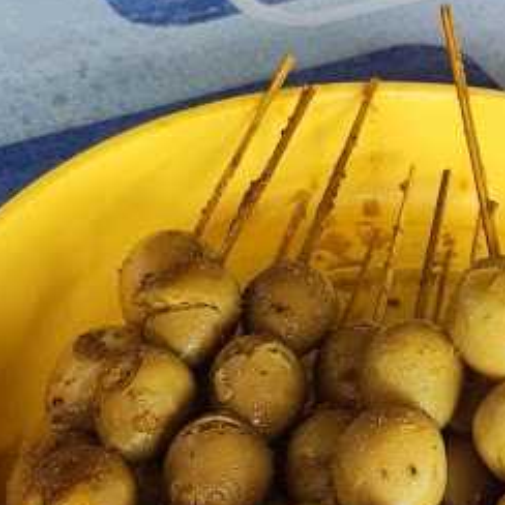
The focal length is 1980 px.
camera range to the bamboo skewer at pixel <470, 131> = 0.499 m.
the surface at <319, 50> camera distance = 0.612 m.
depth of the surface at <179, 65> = 0.600 m.
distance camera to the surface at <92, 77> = 0.592 m.
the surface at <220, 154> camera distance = 0.531 m.
